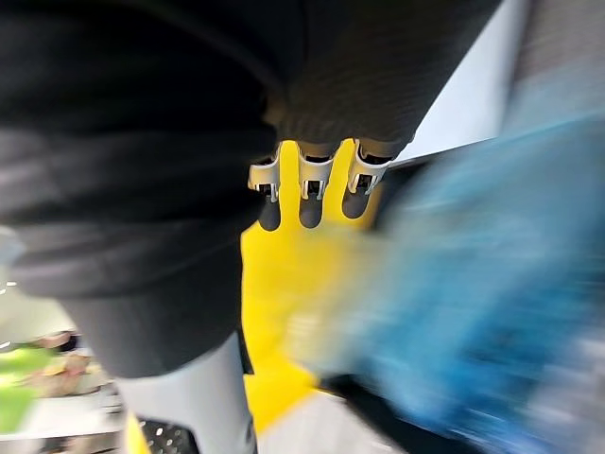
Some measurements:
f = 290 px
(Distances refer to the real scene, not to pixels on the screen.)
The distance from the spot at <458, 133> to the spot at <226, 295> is 27.1 cm.
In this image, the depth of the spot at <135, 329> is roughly 5.4 cm.
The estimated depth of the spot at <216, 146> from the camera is 4.8 cm.
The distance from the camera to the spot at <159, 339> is 5.6 cm.
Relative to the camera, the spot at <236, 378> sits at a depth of 6.8 cm.
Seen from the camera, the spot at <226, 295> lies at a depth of 6.2 cm.
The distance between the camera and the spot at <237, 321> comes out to 6.8 cm.
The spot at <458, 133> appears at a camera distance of 25.3 cm.
